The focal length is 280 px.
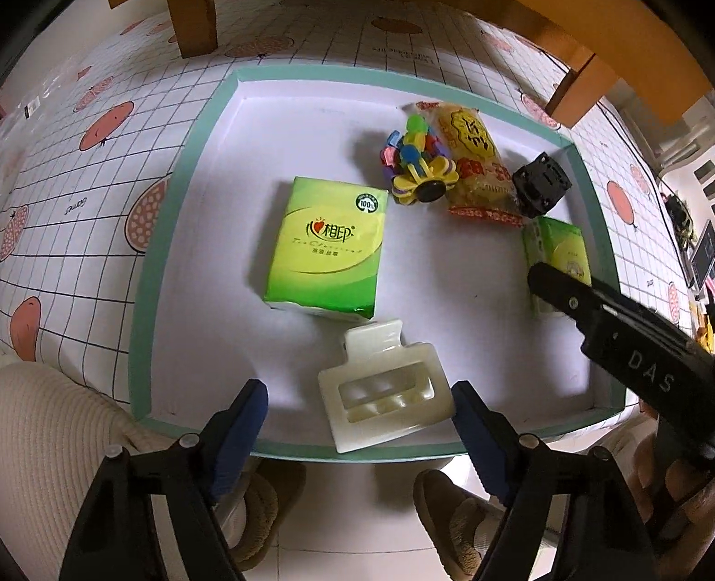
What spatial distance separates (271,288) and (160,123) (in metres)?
0.20

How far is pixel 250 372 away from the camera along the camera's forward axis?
125mm

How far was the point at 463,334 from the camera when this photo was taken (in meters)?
0.14

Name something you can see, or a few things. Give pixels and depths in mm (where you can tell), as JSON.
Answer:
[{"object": "cream hair clip", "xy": [385, 388], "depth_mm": 110}, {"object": "yellow snack packet", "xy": [473, 149], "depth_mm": 147}, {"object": "green tissue pack", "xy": [328, 247], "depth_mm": 121}, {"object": "colourful toy", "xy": [417, 163], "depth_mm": 127}, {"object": "black toy car", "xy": [541, 184], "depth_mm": 153}, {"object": "fruit-print tablecloth", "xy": [82, 187]}]

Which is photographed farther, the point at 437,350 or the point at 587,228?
the point at 587,228

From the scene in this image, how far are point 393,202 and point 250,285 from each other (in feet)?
0.30

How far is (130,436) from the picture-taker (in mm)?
107

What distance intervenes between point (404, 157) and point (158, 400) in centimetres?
17.4

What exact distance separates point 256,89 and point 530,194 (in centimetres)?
20.6

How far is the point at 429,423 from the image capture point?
0.330ft

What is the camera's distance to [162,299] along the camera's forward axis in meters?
0.12

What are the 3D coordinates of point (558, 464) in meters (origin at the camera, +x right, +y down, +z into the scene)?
(0.057, 0.048, 0.053)

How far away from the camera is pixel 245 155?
0.516 feet

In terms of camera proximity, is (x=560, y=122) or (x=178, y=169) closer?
(x=178, y=169)

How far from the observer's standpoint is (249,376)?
0.12 metres

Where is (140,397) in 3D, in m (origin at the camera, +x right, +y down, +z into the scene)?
(-0.102, 0.048, 0.096)

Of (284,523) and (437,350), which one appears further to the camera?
(284,523)

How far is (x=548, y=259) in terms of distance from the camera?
0.475 ft
